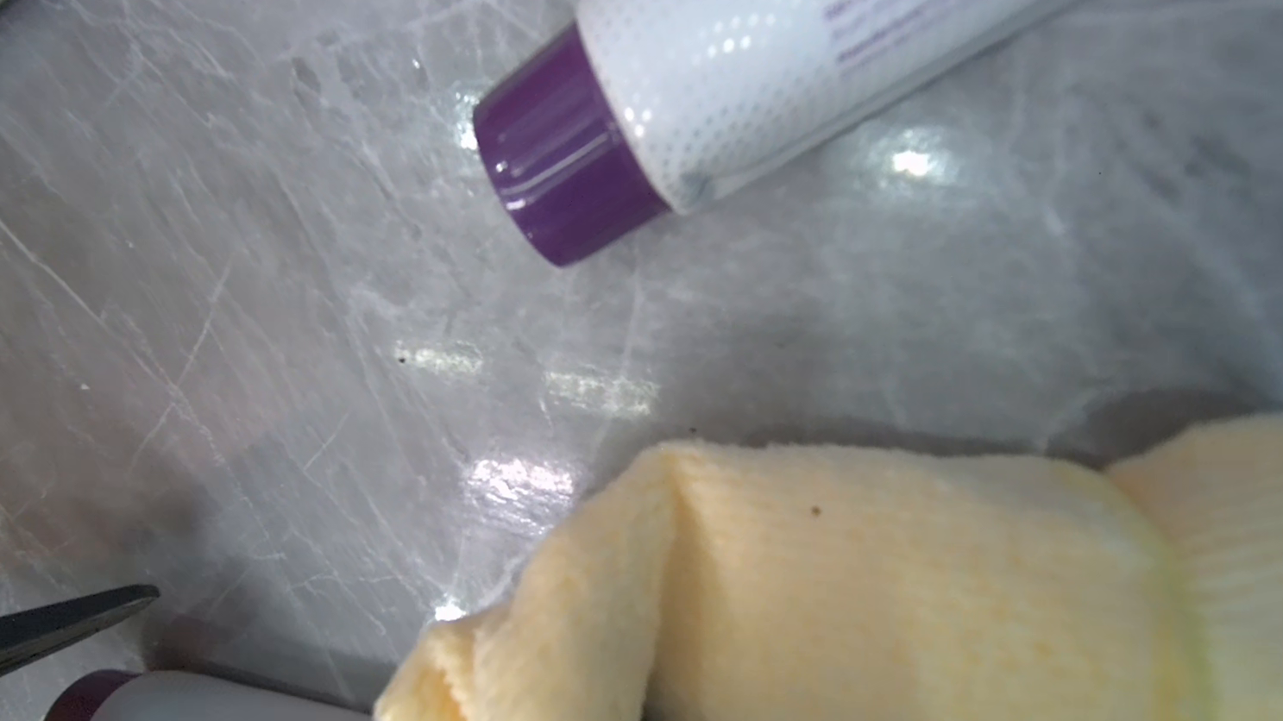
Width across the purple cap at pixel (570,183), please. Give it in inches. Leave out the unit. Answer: 0.7
